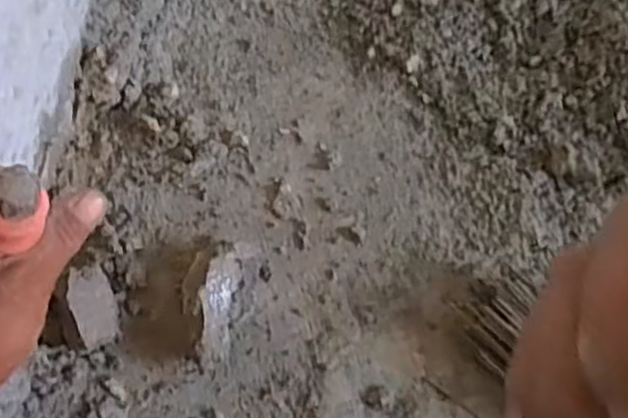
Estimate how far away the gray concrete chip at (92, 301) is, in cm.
49.3
